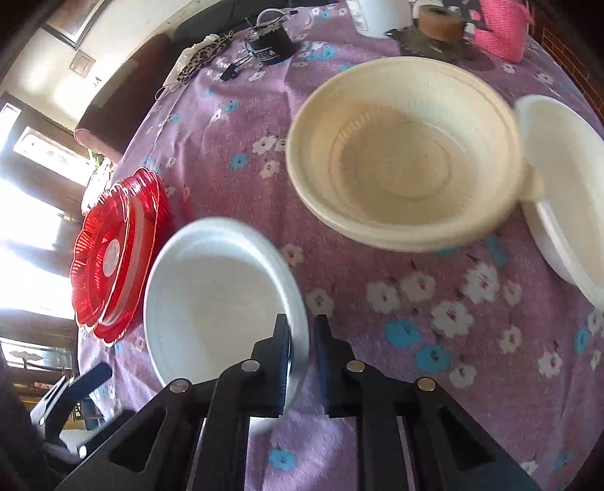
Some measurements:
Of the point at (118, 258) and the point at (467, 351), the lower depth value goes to the point at (467, 351).
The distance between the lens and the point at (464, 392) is 9.7 centimetres.
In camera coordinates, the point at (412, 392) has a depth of 6.5 centimetres.
